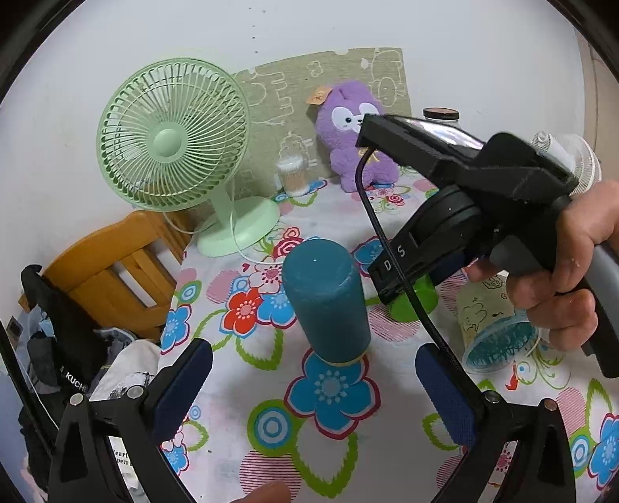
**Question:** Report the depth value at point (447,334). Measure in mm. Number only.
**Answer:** 203

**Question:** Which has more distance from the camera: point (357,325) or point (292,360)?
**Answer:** point (292,360)

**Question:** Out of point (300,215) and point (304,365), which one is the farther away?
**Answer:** point (300,215)

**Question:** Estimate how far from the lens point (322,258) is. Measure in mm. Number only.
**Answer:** 171

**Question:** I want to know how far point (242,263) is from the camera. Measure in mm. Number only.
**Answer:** 372

